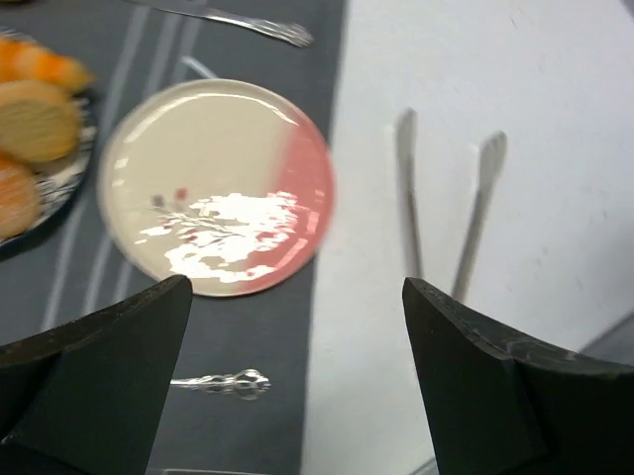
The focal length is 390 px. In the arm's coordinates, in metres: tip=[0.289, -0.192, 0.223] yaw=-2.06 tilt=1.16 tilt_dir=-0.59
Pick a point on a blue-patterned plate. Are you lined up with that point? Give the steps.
Blue-patterned plate: at (60, 177)
Spot straight below the gripper: (253, 320)
Offset right in the image ≈ -0.170 m
Offset up in the image ≈ 0.115 m
Image right, in the arm's axes = (cos(yaw), sin(yaw)) = (cos(-2.06), sin(-2.06)) = (-0.470, -0.883)
Image up, in the arm's axes = (-sin(yaw), cos(yaw)) = (0.883, -0.470)
Move = offset right × image right + offset up × image up = -0.170 × (-0.470, -0.883) + 0.115 × (0.883, -0.470) = (0.181, 0.096) m
New position = tip + move = (0.289, -0.192) + (0.181, 0.096) = (0.470, -0.096) m
Length of the move = √(0.181² + 0.096²) = 0.205 m
Lined up (within 0.02 m)? 0.205 ≥ 0.02, so no
